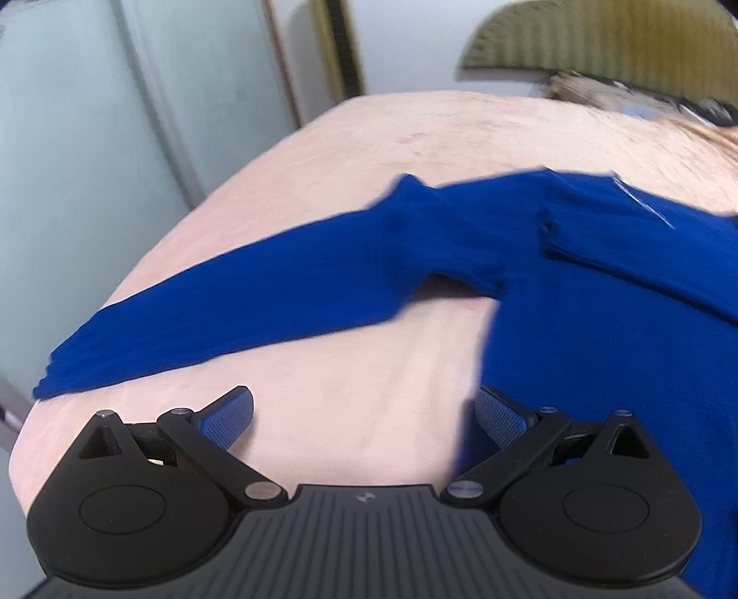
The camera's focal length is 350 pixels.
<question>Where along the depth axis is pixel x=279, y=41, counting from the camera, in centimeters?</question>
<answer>109.8 centimeters</answer>
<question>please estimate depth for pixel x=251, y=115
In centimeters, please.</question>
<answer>105.4 centimeters</answer>
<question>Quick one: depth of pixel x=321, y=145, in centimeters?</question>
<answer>43.9 centimeters</answer>
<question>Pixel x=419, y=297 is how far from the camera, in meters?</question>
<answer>0.203 meters</answer>
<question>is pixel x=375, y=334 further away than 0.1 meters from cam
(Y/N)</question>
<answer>Y</answer>
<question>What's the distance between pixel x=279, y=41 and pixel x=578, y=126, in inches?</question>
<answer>50.9 inches</answer>
